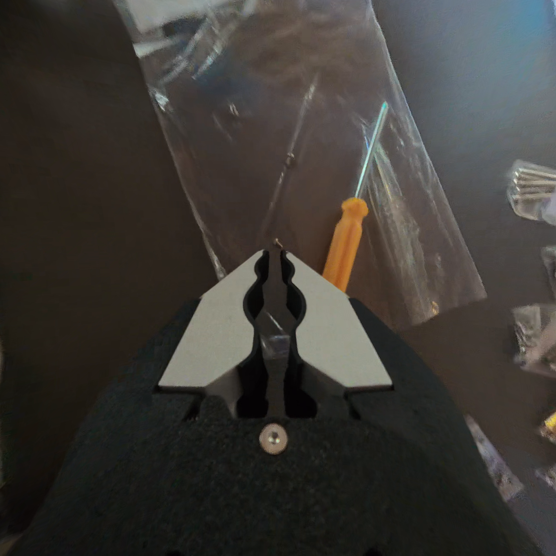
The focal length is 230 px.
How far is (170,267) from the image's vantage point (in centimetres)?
16.5

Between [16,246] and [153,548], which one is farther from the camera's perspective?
[16,246]

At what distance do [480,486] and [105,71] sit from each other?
0.933 ft

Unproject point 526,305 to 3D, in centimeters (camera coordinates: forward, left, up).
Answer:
(16.5, -17.6, -1.9)

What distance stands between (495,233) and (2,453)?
37.2cm

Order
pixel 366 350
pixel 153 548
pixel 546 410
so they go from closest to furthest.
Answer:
pixel 153 548 → pixel 366 350 → pixel 546 410

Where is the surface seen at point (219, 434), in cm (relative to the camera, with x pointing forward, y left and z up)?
(5.0, 1.3, -3.4)

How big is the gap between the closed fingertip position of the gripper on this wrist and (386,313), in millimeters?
88

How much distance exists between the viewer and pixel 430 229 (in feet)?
0.550

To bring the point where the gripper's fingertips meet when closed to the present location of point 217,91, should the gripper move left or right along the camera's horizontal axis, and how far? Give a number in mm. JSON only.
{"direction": "left", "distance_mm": 43}

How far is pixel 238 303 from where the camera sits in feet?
0.303

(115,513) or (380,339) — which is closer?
(115,513)

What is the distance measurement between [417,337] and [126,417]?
0.564ft

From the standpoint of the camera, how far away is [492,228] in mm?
168

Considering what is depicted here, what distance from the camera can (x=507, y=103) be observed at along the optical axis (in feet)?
0.568

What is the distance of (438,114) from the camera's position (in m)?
0.172

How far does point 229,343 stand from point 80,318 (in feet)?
0.488

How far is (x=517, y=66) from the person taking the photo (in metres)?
0.174

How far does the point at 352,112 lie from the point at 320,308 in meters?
0.161

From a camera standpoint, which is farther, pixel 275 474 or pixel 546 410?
pixel 546 410

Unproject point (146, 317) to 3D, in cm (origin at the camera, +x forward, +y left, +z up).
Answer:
(16.2, 9.2, -2.8)

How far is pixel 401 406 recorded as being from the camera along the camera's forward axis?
5.9 centimetres

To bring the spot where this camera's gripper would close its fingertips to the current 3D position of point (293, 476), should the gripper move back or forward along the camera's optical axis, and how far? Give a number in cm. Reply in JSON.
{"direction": "back", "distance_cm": 10.8}

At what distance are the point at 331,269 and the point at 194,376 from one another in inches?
4.32

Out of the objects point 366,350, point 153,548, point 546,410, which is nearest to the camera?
point 153,548

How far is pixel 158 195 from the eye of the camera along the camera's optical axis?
167mm

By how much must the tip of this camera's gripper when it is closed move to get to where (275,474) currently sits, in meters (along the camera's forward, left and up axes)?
(-0.108, 0.000, -0.053)
